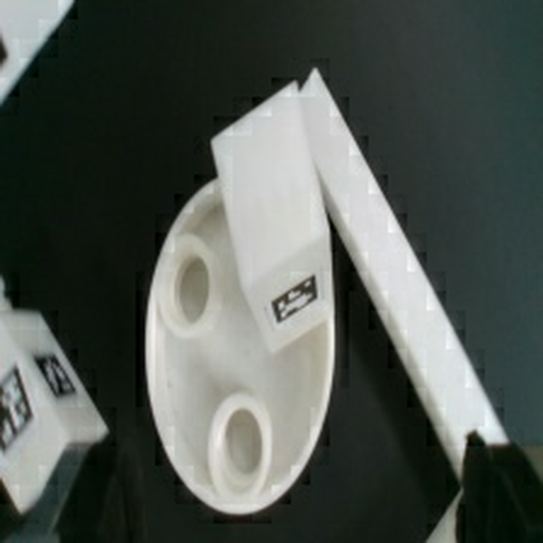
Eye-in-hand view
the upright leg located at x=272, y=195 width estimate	3.6cm
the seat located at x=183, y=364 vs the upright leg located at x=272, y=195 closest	the upright leg
